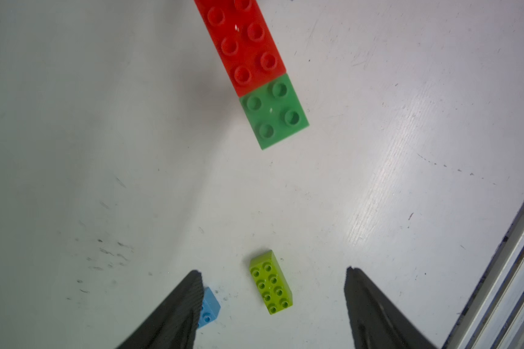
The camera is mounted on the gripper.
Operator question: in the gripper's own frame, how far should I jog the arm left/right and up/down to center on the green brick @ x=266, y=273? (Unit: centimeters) Go 1.2 centimeters left and 13.6 centimeters down.
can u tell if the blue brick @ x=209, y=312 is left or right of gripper My answer: left.
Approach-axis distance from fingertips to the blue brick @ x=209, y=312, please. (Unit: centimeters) 8.7 centimeters more.
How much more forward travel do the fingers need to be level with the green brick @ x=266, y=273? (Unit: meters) Approx. 0.103 meters.
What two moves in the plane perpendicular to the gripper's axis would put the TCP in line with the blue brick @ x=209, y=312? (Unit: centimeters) Go 8.3 centimeters left and 18.4 centimeters down.
